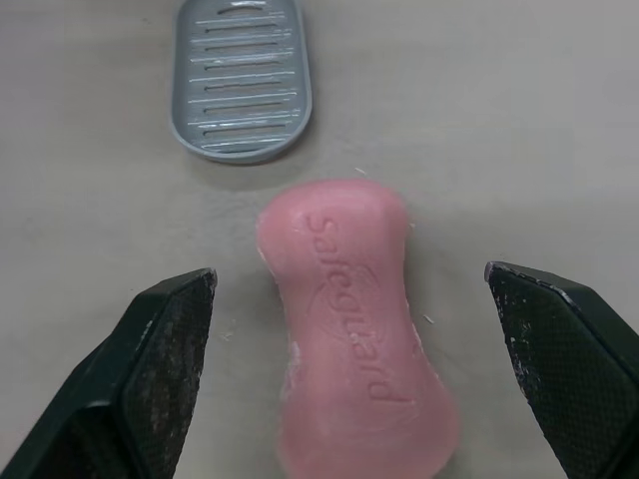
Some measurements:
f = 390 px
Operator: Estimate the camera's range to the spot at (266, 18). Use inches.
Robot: Maybe 6.9 inches.
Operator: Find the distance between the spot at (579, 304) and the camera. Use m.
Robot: I'd estimate 0.069 meters.
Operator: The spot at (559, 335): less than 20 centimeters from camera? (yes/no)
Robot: yes
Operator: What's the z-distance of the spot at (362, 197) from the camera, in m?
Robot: Depth: 0.118 meters.
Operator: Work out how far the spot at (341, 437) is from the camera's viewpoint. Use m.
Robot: Approximately 0.088 meters.
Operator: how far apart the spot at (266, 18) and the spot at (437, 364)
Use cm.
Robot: Around 16.0 centimeters.
